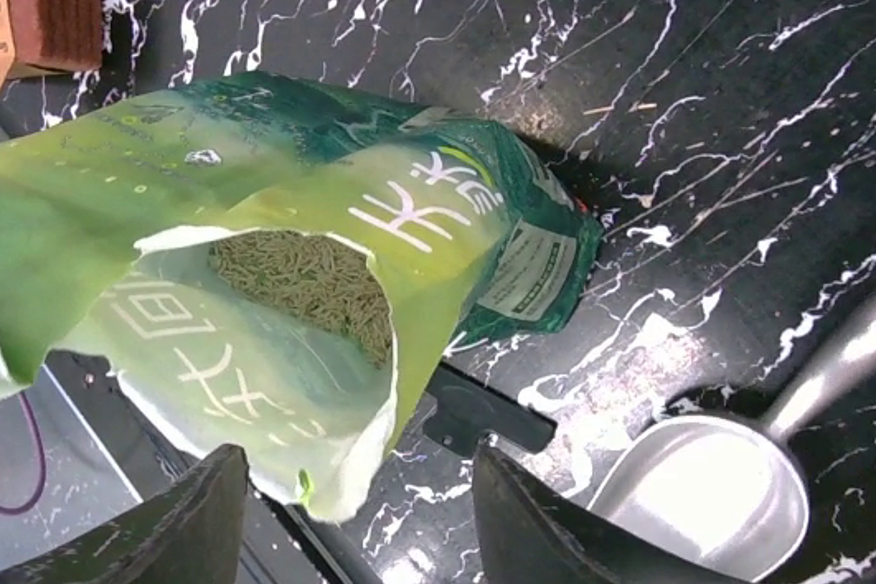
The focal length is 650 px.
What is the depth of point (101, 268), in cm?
17.5
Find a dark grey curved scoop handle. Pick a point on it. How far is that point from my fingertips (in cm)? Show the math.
Where the fingertips would meet: pixel (361, 464), depth: about 14.9 cm
Dark grey curved scoop handle: pixel (855, 352), depth: about 28.7 cm
Ahead = object depth - fingertip depth = 28.7 - 14.9 = 13.8 cm
Right of the fingertips: about 22.0 cm
Down from the fingertips: about -3.2 cm
Total distance = sqrt(ahead^2 + right^2 + down^2) = sqrt(13.8^2 + 22.0^2 + (-3.2)^2) = 26.2 cm
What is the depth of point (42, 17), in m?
0.450
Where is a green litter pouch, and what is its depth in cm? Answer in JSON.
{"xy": [71, 233], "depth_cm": 18.5}
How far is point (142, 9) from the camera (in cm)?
46.7
